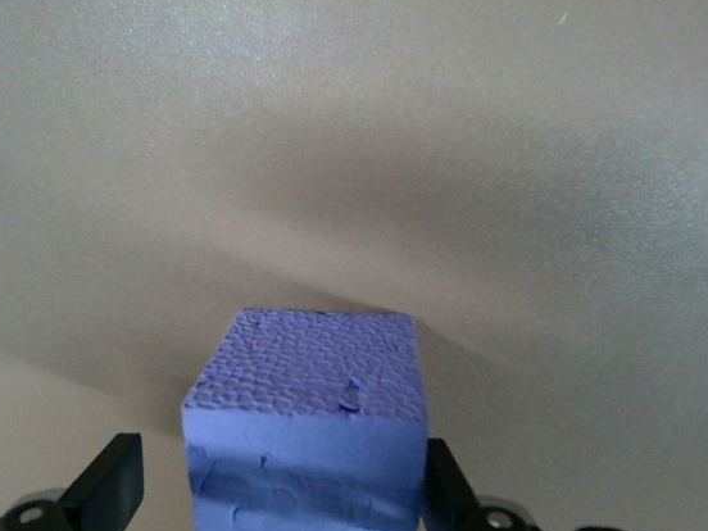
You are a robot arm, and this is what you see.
Prompt: How far off is the cube at (308,387) from whoever took this picture? A rough figure will do.
Response: About 13cm

Prompt: Calculate the end-effector-frame translation, excluding approach, that aligns the gripper with the cube at (308,387). A rough figure will do.
Response: Right 1cm; up 4cm

